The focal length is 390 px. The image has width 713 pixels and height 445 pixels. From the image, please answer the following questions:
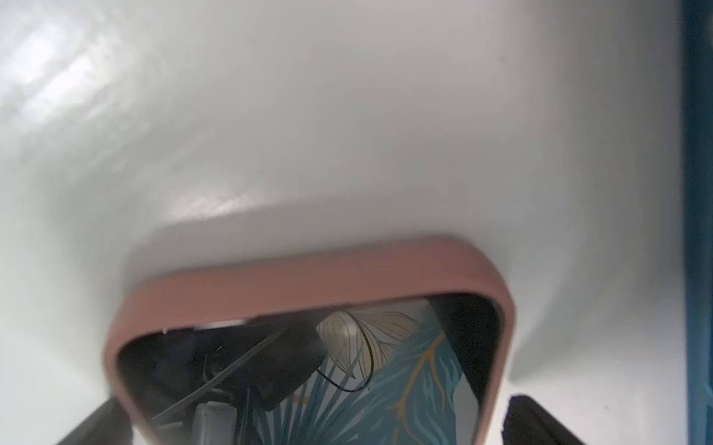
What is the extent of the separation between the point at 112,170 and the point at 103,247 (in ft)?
0.051

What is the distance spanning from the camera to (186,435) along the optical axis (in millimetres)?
87

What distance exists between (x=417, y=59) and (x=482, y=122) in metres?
0.015

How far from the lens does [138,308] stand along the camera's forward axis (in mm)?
67

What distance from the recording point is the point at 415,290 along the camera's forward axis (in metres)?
0.070

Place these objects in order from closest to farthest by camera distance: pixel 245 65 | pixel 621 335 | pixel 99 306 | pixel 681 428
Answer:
pixel 245 65 → pixel 99 306 → pixel 621 335 → pixel 681 428

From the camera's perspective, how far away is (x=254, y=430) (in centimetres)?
9.4

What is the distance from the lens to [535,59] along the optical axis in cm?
5.9

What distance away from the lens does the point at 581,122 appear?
0.066m

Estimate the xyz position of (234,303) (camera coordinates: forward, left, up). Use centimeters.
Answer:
(6.7, 2.1, -1.3)

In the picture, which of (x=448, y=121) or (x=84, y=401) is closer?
(x=448, y=121)

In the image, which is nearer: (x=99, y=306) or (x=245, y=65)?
(x=245, y=65)

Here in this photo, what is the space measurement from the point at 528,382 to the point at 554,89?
2.94 inches

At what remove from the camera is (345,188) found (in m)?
0.066

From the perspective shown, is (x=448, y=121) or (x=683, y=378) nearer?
(x=448, y=121)

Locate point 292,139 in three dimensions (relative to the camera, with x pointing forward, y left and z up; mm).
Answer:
(59, 10, 12)

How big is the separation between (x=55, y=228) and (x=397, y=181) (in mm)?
58

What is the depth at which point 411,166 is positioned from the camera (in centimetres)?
6.6

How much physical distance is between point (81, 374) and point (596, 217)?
11.0cm

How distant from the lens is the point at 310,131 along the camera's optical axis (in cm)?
5.9

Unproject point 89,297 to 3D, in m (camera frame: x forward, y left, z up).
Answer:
(0.071, 0.051, -0.013)

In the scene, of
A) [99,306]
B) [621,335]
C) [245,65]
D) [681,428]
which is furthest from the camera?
[681,428]
